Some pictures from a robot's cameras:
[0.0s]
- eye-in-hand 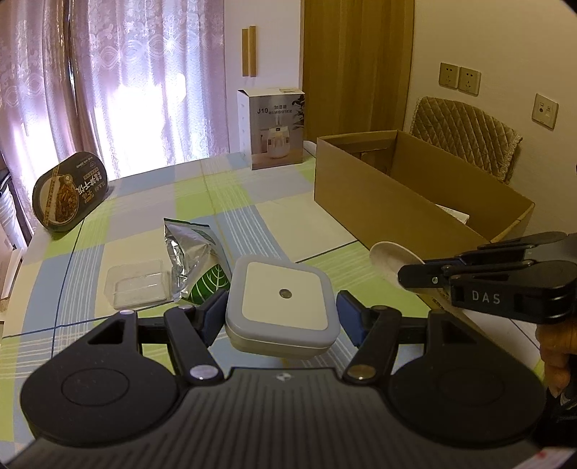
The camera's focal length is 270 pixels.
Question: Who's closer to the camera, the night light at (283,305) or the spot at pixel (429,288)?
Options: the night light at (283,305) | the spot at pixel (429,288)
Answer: the night light at (283,305)

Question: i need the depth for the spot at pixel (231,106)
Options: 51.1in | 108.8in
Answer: 51.1in

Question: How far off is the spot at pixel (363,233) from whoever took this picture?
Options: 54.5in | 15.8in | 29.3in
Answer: 15.8in

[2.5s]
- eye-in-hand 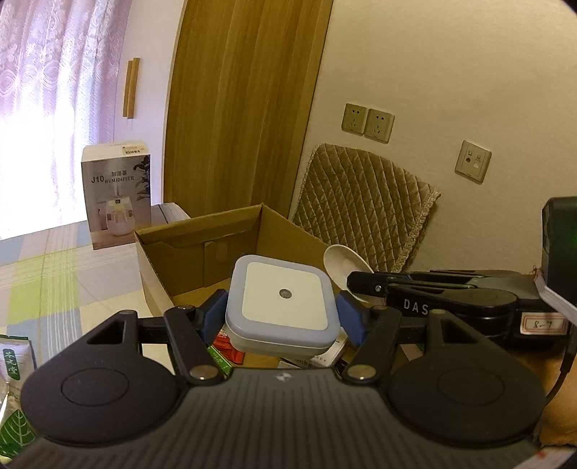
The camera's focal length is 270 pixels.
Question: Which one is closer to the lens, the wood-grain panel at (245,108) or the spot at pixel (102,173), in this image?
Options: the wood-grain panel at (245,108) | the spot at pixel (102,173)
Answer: the spot at pixel (102,173)

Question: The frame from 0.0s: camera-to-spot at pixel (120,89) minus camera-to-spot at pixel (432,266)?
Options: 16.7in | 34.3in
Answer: 34.3in

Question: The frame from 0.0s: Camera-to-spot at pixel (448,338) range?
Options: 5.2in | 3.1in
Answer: 3.1in

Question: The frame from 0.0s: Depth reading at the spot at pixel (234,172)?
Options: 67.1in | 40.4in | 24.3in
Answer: 24.3in

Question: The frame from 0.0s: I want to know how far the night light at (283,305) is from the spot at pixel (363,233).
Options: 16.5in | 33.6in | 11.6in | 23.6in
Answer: 11.6in

